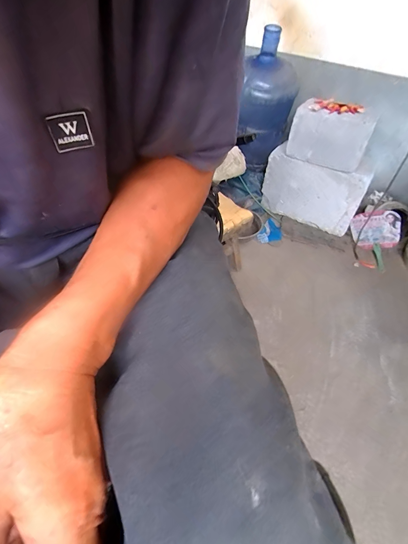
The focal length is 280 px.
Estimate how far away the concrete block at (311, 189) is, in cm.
104.0
